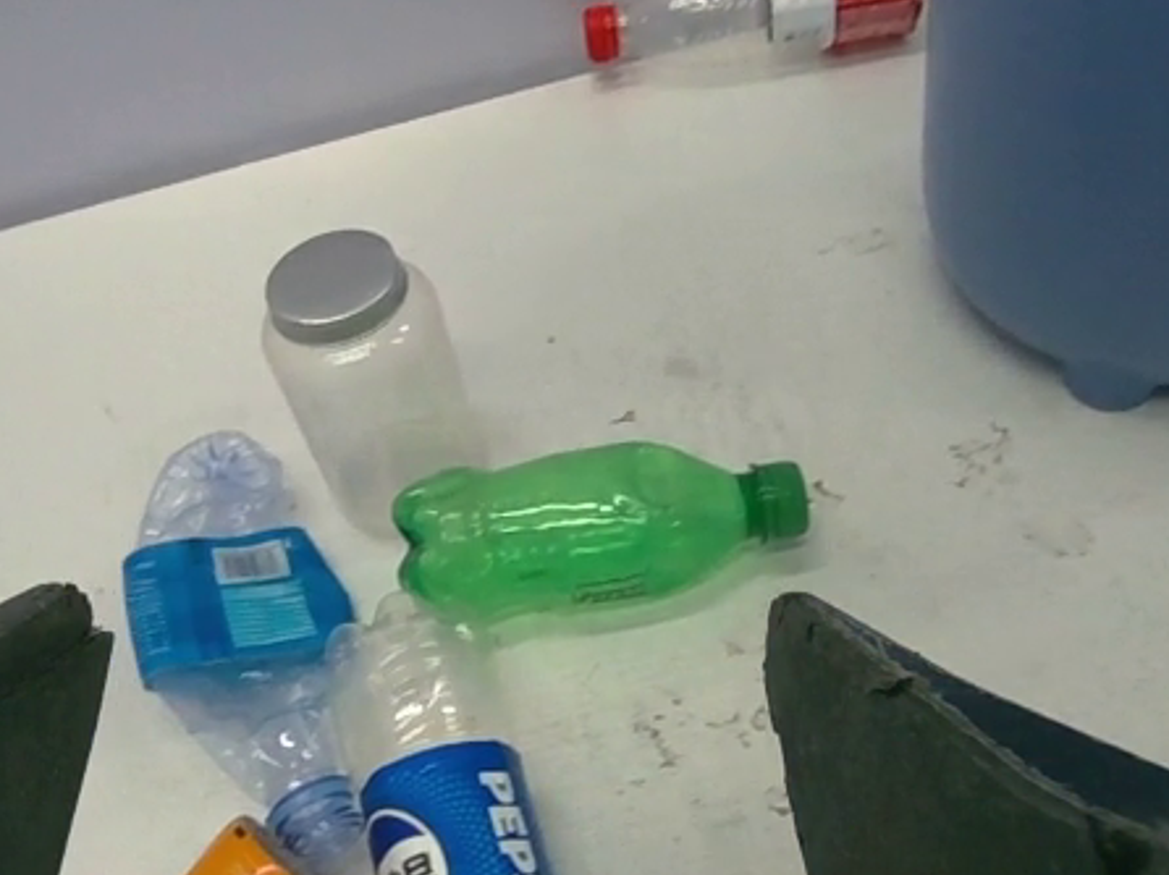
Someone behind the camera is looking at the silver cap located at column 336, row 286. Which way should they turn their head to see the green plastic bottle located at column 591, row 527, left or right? right
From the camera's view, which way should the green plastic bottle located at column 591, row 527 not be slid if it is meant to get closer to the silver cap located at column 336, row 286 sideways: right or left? right
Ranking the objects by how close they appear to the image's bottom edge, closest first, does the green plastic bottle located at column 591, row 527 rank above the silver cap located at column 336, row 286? yes
